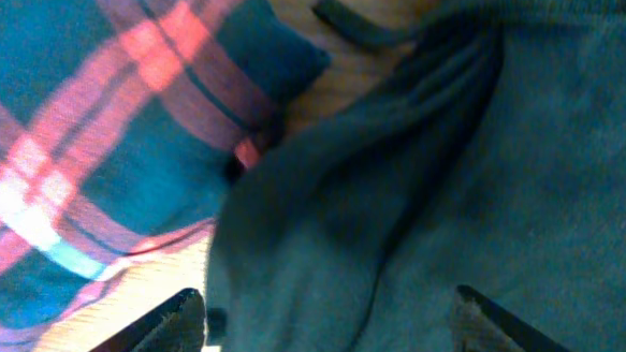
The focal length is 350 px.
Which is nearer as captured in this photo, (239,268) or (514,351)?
(514,351)

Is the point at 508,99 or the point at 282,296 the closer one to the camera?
the point at 508,99

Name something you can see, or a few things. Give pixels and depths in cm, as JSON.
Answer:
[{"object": "dark cloth", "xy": [456, 181], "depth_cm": 11.5}, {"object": "plaid cloth", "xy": [92, 149], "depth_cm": 13.3}]

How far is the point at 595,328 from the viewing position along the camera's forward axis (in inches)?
4.69

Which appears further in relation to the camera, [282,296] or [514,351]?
[282,296]

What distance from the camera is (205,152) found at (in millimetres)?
132

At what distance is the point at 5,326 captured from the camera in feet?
0.51

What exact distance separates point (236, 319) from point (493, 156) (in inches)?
4.34

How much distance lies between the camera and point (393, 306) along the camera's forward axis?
12.4 centimetres

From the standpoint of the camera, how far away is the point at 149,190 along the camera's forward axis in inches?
5.39

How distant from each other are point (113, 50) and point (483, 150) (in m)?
0.14

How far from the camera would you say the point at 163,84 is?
0.13 metres

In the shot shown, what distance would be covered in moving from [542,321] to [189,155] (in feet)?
0.47

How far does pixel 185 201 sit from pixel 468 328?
11.3cm

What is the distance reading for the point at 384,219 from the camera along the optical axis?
0.397 ft

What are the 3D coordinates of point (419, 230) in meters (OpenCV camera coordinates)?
(0.037, 0.019, 0.119)

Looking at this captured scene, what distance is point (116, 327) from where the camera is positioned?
202mm

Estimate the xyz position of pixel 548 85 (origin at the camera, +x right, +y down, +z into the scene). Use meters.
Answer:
(0.073, -0.028, 0.106)
